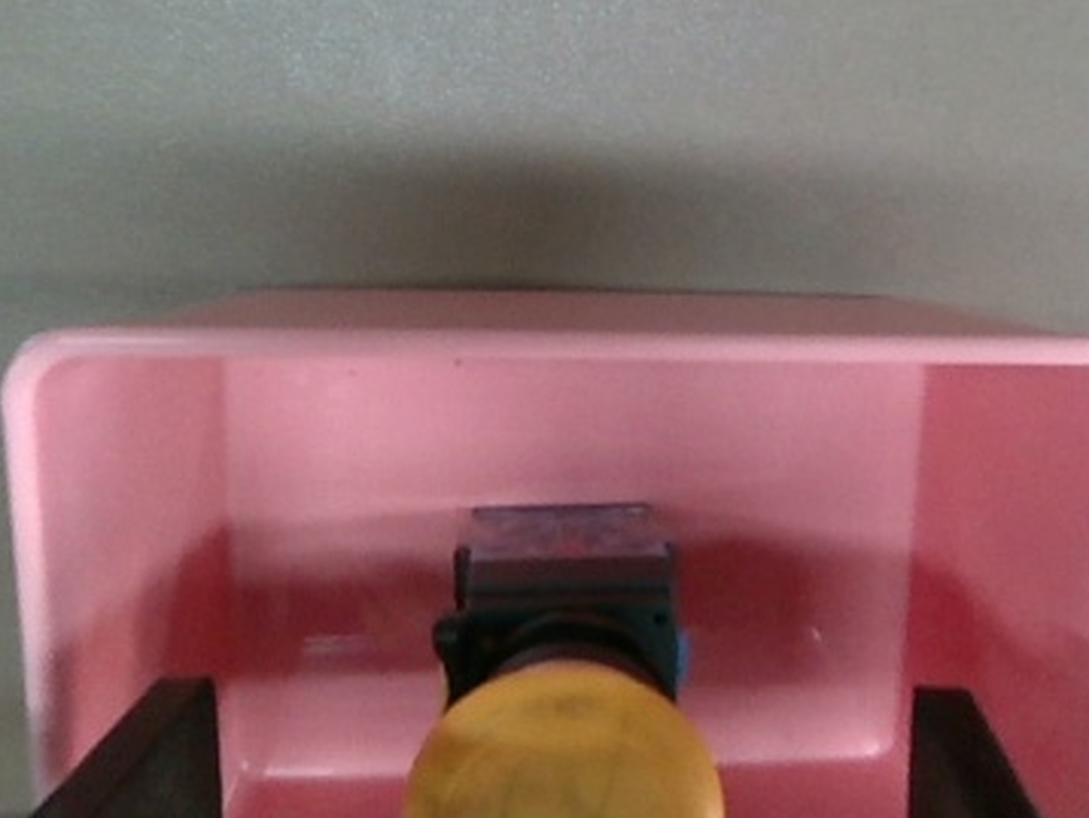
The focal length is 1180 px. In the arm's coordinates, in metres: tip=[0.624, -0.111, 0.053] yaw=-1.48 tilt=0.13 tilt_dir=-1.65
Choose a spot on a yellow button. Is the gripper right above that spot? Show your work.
Yellow button: at (567, 807)
Spot straight below the gripper: (575, 715)
Gap right in the picture ≈ -0.003 m
Gap up in the picture ≈ 0.002 m
Picture right, in the arm's axes = (cos(yaw), sin(yaw)) = (cos(-1.48), sin(-1.48)) = (0.091, -0.996)
Picture up, in the arm's axes = (-sin(yaw), cos(yaw)) = (0.996, 0.091)
Move = gap right · picture right + gap up · picture up = -0.003 · (0.091, -0.996) + 0.002 · (0.996, 0.091) = (0.002, 0.003) m
New position = tip + move = (0.624, -0.111) + (0.002, 0.003) = (0.626, -0.108) m
Length of the move = √(0.002² + 0.003²) = 0.004 m
Lined up (within 0.02 m)? 0.004 < 0.02, so yes
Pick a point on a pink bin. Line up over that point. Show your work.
Pink bin: at (904, 494)
Spot straight below the gripper: (575, 715)
Gap right in the picture ≈ 0.067 m
Gap up in the picture ≈ 0.011 m
Picture right, in the arm's axes = (cos(yaw), sin(yaw)) = (cos(-1.48), sin(-1.48)) = (0.091, -0.996)
Picture up, in the arm's axes = (-sin(yaw), cos(yaw)) = (0.996, 0.091)
Move = gap right · picture right + gap up · picture up = 0.067 · (0.091, -0.996) + 0.011 · (0.996, 0.091) = (0.017, -0.066) m
New position = tip + move = (0.624, -0.111) + (0.017, -0.066) = (0.641, -0.177) m
Length of the move = √(0.017² + (-0.066)²) = 0.068 m
Lined up before the move (within 0.02 m)? 0.068 ≥ 0.02, so no
